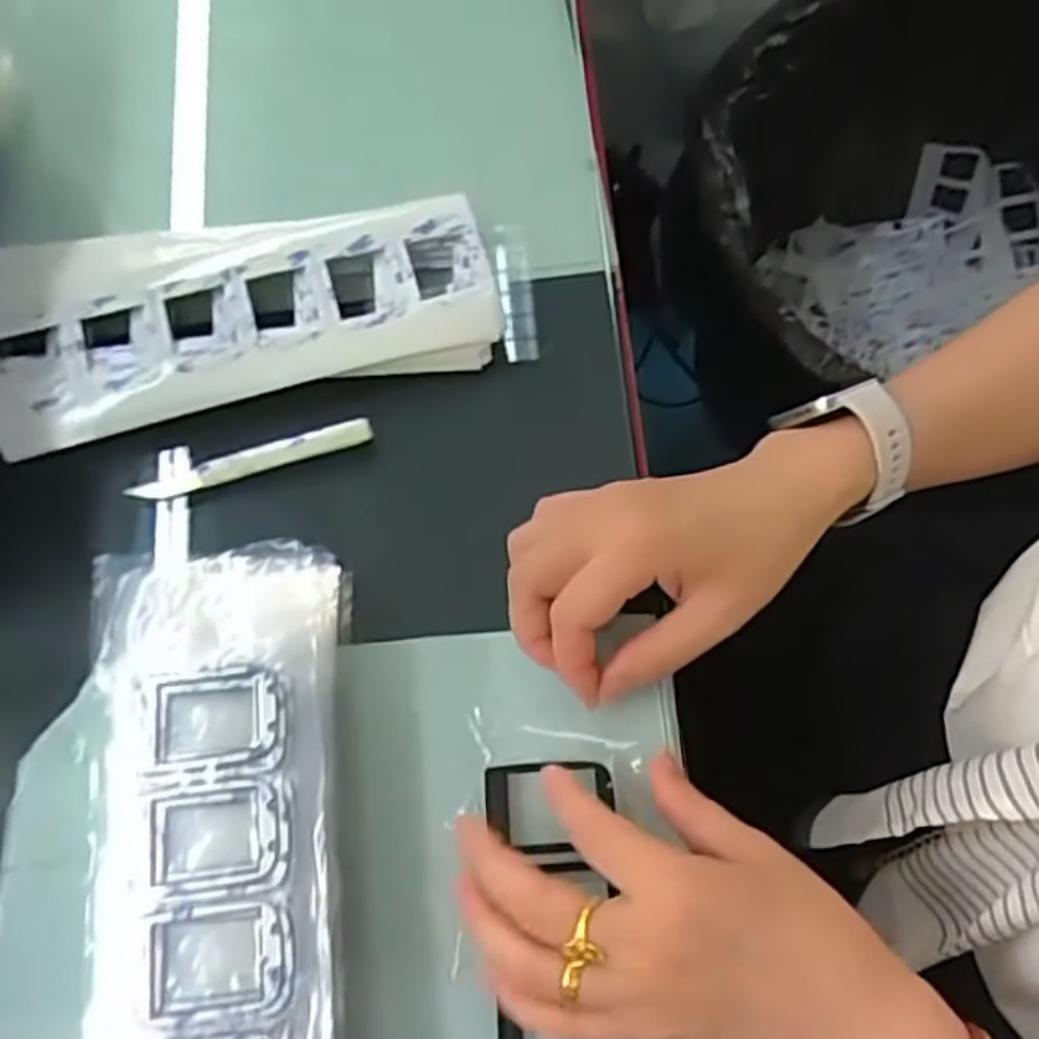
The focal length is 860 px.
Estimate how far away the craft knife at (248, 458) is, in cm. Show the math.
Opposite edges: (130, 495), (372, 428)
Real size parallel to the image plane ~ 11.5 cm
Apparent size = sqrt((372 - 130)**2 + (495 - 428)**2) = 251 px
Distance from the camera = focal length * real size / apparent size = 860 * 11.5 / 251 = 39.4 cm
